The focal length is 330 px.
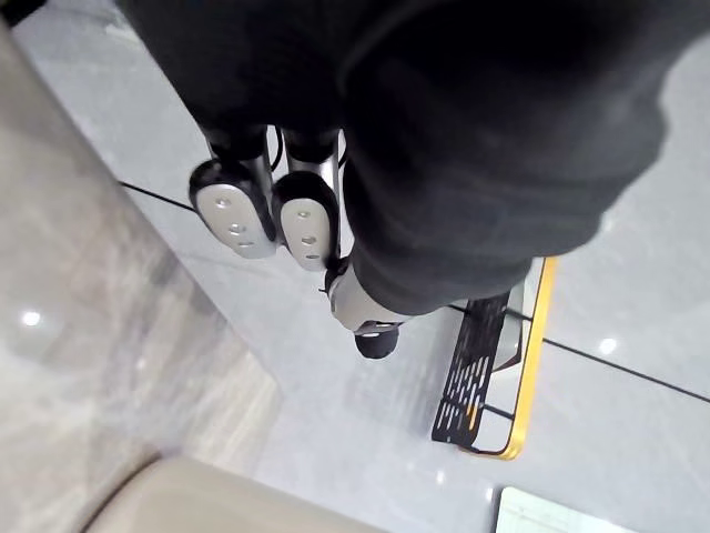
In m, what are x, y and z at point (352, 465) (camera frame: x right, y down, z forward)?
(-0.012, 0.201, 0.361)

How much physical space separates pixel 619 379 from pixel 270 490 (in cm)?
51.9

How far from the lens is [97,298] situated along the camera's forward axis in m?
0.078

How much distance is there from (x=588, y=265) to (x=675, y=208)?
211 mm

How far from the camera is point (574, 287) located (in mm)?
490

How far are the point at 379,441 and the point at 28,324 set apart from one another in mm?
365

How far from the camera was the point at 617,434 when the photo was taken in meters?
0.424

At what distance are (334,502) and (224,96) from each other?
1.261 ft

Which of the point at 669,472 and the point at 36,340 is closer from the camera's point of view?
the point at 36,340

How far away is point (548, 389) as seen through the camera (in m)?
0.429

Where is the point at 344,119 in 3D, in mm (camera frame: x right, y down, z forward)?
(-4, -30, 63)

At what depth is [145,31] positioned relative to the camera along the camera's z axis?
0.201 feet

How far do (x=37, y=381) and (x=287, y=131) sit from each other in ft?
0.271

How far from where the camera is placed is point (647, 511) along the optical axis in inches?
15.57

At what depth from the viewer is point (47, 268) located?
0.066 metres

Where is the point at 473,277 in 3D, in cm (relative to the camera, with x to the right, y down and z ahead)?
(2.4, 0.0, 7.4)

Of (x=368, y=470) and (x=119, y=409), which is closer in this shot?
(x=119, y=409)

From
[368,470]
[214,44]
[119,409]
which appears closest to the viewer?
[214,44]

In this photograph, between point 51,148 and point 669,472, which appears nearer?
point 51,148

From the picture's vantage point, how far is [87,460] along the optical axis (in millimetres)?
78

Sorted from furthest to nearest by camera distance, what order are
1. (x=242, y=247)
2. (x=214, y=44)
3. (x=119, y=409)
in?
(x=242, y=247), (x=119, y=409), (x=214, y=44)

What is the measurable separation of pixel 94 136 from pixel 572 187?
59.8 centimetres

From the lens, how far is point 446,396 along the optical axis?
1.308 ft
